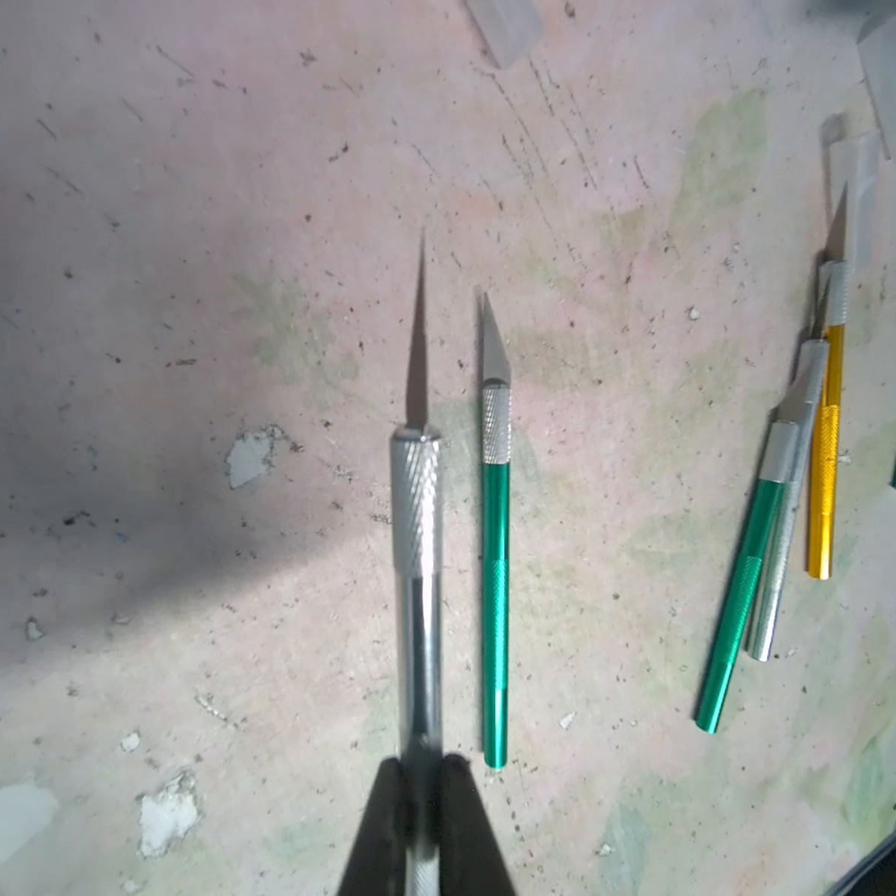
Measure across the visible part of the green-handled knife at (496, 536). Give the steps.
Real span ≈ 12.8 cm
Edges: (495, 321), (498, 767)
Span in pixels = √((498 − 495)² + (767 − 321)²) = 446 px
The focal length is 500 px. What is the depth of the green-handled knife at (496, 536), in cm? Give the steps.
Distance = focal length × real span / span in pixels = 500 × 12.8 / 446 = 14.3 cm
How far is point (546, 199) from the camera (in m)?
0.137
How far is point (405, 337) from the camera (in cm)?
13.1
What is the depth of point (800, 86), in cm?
15.9
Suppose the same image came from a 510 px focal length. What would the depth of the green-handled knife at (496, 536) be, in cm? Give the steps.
Distance = focal length × real span / span in pixels = 510 × 12.8 / 446 = 14.6 cm
